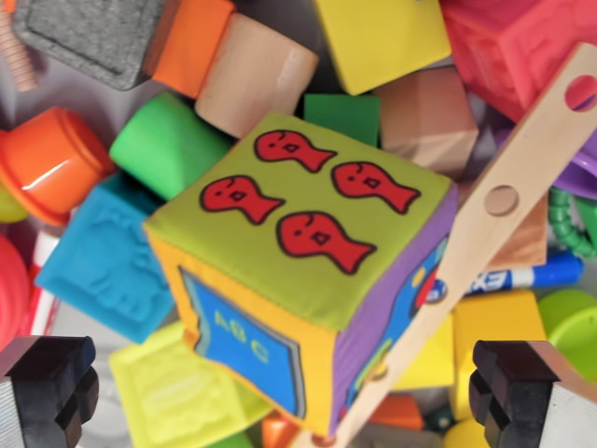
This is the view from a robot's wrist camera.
* **depth at point (388, 385):** 235 mm
* **point (40, 213) depth:** 209 mm
* **distance camera to point (523, 91):** 184 mm
* **range to point (483, 216):** 200 mm
* **depth at point (153, 124):** 203 mm
